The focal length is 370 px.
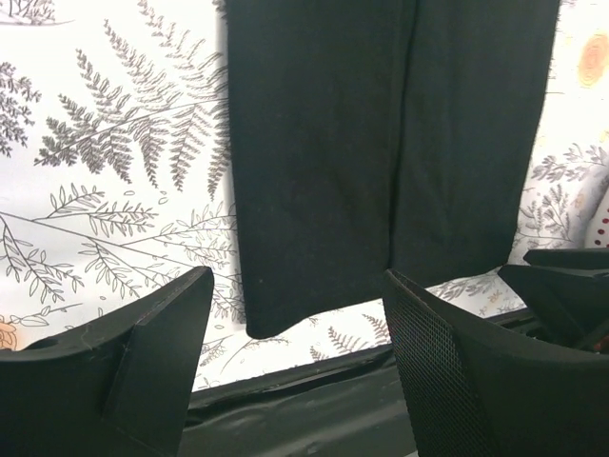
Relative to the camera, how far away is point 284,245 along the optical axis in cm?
23.2

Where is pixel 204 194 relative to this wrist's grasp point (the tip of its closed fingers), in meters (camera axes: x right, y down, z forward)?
(-0.049, -0.038, 0.054)

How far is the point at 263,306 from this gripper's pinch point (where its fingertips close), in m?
0.096

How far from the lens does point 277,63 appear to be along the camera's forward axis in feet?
0.647

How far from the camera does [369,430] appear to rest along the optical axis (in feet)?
1.106

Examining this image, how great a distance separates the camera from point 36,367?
2.07 inches

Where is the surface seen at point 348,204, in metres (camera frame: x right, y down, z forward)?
(0.034, -0.018, 0.243)

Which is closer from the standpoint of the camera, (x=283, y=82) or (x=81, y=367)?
(x=81, y=367)

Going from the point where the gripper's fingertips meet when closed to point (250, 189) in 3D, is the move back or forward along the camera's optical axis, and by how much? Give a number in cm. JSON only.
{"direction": "forward", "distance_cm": 6.3}

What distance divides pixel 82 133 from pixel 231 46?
0.272 ft

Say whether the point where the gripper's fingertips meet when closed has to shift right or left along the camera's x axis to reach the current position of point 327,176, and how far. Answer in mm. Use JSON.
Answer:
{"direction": "right", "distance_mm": 20}

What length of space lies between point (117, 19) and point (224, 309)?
162mm

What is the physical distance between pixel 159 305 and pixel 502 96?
28.4 centimetres

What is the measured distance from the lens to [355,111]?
225 millimetres

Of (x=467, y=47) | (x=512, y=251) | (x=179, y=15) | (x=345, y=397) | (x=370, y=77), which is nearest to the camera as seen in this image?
(x=179, y=15)

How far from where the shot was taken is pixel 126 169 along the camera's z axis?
0.183m

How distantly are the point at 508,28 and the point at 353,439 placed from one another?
34.8 cm

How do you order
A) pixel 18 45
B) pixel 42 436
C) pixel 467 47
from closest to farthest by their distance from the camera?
1. pixel 42 436
2. pixel 18 45
3. pixel 467 47

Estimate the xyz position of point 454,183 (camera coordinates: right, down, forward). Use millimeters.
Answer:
(118, -37, 280)

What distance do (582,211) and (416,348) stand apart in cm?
37.3

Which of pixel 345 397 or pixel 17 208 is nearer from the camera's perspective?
pixel 17 208

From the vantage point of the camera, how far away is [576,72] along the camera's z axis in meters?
0.301

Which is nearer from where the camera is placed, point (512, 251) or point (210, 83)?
point (210, 83)

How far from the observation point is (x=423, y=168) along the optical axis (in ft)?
0.851

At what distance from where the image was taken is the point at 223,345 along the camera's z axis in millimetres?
240

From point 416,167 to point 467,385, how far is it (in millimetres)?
204

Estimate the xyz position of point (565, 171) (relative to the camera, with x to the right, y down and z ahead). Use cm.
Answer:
(24.6, -5.5, 33.8)
